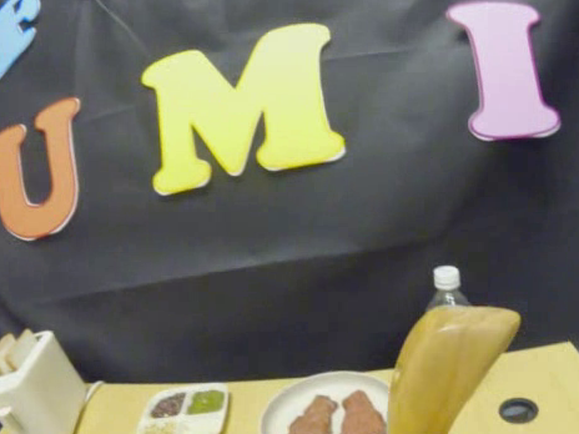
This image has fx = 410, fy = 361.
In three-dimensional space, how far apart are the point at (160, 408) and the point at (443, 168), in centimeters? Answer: ~65.8cm
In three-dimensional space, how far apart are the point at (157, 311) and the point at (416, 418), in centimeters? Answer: ~74.7cm
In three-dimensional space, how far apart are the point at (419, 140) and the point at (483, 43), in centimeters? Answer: ~23.8cm
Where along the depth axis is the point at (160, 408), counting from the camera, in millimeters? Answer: ~582mm
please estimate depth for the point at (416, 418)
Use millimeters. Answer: ~93mm
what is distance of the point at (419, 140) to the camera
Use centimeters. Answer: ~63.4cm
